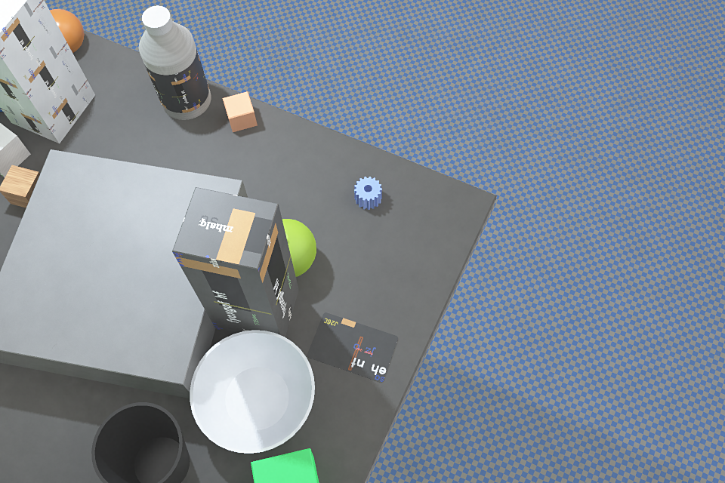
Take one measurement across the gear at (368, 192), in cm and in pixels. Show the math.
Actual span ≈ 3.5 cm
Edges: (368, 178), (368, 209)
Apparent span = 209 - 178 = 31 px
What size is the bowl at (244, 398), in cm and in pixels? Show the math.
Actual span ≈ 12.4 cm
Edges: (207, 436), (297, 346)
Apparent span = √((297 - 207)² + (436 - 346)²) = 127 px
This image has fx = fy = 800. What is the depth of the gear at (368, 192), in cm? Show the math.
Distance from the camera = focal length × actual span / apparent span = 800 × 3.5 / 31 = 90.3 cm
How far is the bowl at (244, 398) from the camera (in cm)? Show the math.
Distance from the camera = focal length × actual span / apparent span = 800 × 12.4 / 127 = 78.1 cm
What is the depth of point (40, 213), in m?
0.862
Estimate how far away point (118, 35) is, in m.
2.014
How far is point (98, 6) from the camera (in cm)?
205.5
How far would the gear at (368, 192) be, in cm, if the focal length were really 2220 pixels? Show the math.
Distance from the camera = focal length × actual span / apparent span = 2220 × 3.5 / 31 = 250.6 cm
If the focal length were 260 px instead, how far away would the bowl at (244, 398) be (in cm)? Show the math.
Distance from the camera = focal length × actual span / apparent span = 260 × 12.4 / 127 = 25.4 cm
